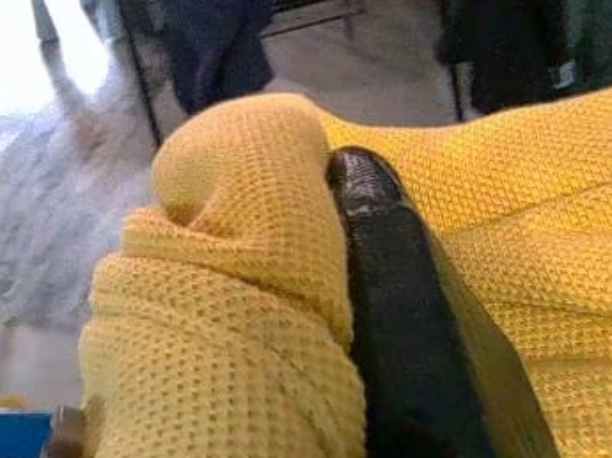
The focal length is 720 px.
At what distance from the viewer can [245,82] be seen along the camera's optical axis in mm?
740

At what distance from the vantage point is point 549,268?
0.089 meters

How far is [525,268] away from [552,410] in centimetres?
1.6

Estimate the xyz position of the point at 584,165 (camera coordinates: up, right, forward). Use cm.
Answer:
(0.9, 3.7, 9.9)

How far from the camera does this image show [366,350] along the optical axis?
0.064m

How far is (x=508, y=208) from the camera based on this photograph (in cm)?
9.8

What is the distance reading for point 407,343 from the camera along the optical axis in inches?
2.47

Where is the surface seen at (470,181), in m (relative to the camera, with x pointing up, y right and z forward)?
(0.007, 0.023, 0.102)

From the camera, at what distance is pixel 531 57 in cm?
77.3

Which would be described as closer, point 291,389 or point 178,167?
point 291,389

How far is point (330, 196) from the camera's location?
0.257ft

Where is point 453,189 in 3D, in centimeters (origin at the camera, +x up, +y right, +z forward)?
(0.6, 2.1, 10.4)

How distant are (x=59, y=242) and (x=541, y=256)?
4.180ft

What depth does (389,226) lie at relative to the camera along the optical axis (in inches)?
2.89

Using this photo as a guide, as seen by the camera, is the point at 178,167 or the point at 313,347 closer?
the point at 313,347

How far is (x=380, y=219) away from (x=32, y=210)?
1374 millimetres

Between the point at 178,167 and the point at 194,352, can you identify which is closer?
the point at 194,352

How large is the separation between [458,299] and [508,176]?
0.039 meters

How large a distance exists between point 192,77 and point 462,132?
675 millimetres

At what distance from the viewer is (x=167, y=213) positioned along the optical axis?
0.077 meters
